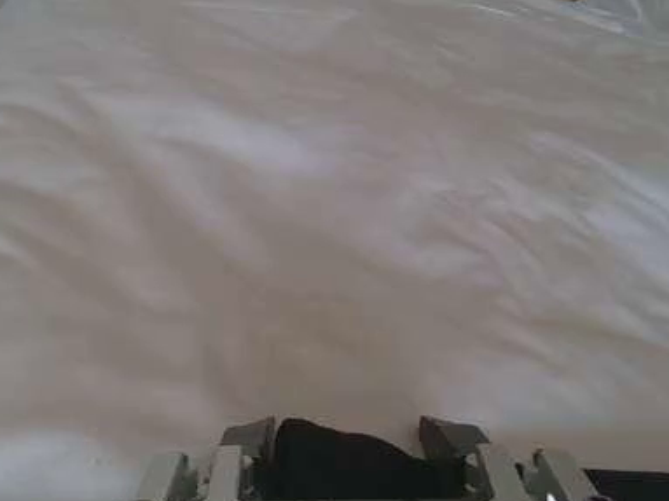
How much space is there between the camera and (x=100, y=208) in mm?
295

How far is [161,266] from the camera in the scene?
0.896ft

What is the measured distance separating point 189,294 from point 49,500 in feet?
0.354

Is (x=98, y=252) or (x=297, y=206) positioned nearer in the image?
(x=98, y=252)

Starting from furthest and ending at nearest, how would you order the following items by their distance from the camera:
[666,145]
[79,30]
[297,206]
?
[666,145]
[79,30]
[297,206]

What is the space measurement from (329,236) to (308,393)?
4.46 inches

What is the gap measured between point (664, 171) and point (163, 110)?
15.76 inches

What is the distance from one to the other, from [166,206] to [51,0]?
31.5 cm

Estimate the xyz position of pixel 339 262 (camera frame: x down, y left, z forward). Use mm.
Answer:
(6, -2, 314)

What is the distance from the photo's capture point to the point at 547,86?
695mm

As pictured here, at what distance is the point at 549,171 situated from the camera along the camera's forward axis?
0.480 meters

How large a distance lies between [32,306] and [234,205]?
12.6 cm

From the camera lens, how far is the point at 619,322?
34.4 cm

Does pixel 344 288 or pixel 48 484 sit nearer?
pixel 48 484

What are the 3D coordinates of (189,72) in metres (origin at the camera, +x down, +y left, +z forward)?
(-0.116, 0.095, 0.452)

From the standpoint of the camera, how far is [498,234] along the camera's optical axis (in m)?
0.376

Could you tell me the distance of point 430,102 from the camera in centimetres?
53.2

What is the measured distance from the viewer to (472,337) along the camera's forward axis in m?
0.288

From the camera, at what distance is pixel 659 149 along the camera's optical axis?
61.6 centimetres

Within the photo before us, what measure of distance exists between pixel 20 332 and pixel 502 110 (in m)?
0.453

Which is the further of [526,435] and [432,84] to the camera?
[432,84]

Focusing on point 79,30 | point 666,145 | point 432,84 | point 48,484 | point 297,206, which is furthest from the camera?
point 666,145

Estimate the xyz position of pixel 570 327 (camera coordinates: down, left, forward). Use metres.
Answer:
(0.036, -0.109, 0.322)
